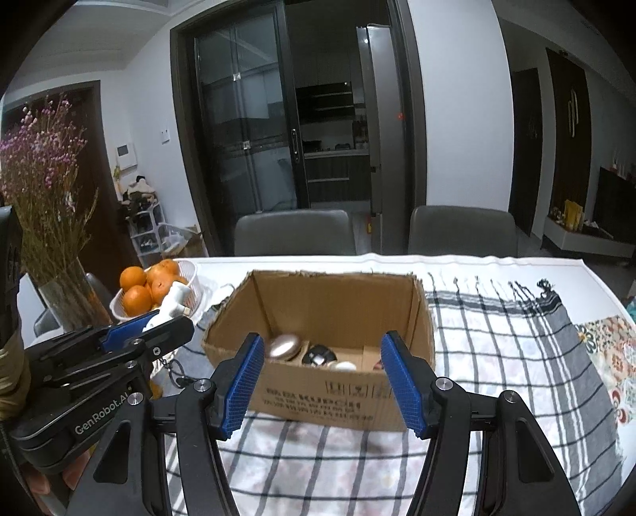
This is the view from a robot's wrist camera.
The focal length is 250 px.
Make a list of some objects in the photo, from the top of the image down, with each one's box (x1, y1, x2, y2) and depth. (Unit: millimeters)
silver refrigerator: [357, 25, 410, 255]; 1628 mm
gray chair: [408, 206, 518, 258]; 628 mm
gray chair: [234, 209, 356, 256]; 682 mm
white plastic basket: [110, 259, 202, 322]; 576 mm
orange fruit: [159, 259, 180, 275]; 554 mm
orange fruit: [147, 262, 167, 287]; 461 mm
orange fruit: [120, 266, 146, 292]; 477 mm
cardboard box: [203, 271, 434, 431]; 341 mm
orange fruit: [151, 271, 175, 304]; 425 mm
black round object: [302, 345, 337, 367]; 345 mm

